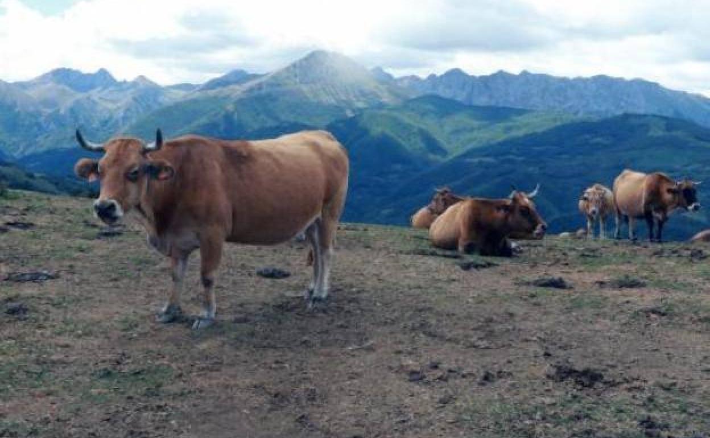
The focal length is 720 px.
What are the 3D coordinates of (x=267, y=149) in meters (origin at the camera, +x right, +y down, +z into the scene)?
(-1.44, -1.14, 11.88)

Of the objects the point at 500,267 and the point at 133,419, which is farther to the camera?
the point at 500,267

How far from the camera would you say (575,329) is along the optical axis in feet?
36.2

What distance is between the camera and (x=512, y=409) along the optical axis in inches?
313

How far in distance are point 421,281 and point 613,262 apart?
20.1 ft

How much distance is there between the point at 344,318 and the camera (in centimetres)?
1138

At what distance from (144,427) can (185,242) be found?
11.3ft

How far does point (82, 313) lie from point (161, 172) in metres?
2.73

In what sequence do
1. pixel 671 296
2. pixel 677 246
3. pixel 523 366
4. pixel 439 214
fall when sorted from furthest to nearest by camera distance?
pixel 439 214
pixel 677 246
pixel 671 296
pixel 523 366

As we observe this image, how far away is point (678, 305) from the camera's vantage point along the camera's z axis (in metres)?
12.4

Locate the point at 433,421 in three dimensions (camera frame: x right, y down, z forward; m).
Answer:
(0.84, 2.17, 7.73)

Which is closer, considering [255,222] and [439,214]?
[255,222]

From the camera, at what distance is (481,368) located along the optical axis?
363 inches

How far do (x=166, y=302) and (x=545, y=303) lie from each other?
21.2 feet

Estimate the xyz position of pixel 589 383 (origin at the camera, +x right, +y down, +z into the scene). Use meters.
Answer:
(2.81, 1.97, 8.66)

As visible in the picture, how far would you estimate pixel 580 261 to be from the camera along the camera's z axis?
708 inches

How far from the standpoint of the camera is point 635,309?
12.1 metres

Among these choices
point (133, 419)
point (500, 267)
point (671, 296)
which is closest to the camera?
point (133, 419)

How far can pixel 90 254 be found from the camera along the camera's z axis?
14.9 metres

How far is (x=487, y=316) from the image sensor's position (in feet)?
38.3

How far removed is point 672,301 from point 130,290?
30.9ft

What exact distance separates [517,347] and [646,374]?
1.72m
